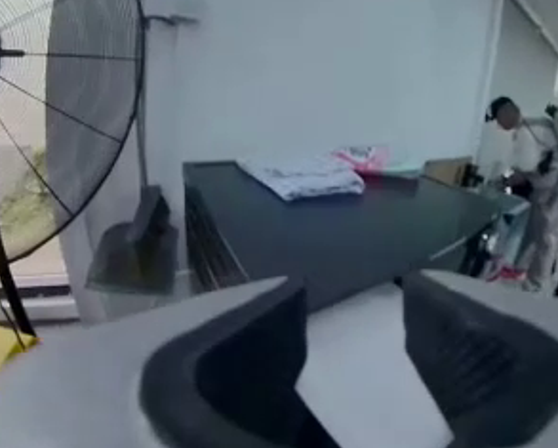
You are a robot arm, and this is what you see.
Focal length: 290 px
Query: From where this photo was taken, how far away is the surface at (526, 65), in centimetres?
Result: around 200.8 cm
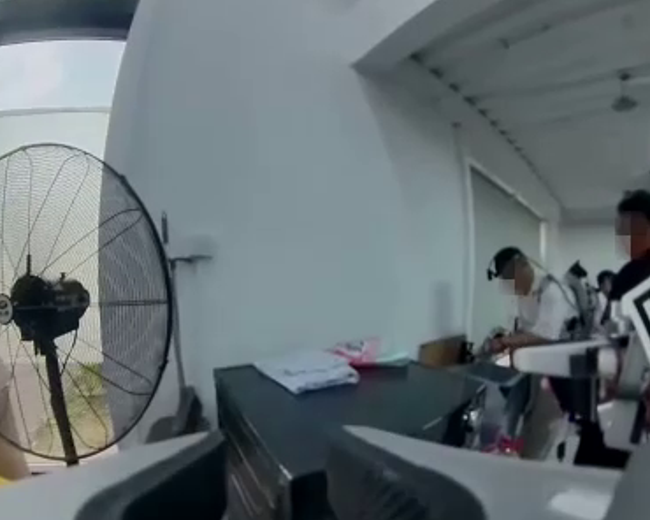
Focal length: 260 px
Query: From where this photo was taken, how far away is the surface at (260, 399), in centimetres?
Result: around 50.9 cm
